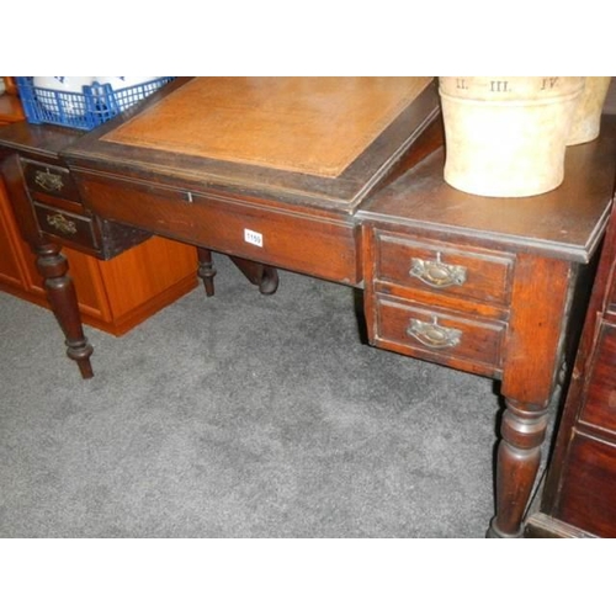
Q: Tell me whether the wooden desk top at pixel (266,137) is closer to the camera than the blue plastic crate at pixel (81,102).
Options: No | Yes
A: Yes
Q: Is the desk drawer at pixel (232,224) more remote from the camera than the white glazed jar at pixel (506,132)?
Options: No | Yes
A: Yes
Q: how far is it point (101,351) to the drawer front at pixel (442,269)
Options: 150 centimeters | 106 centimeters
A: 150 centimeters
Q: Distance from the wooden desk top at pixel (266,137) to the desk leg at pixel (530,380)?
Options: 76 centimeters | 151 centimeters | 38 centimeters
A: 76 centimeters
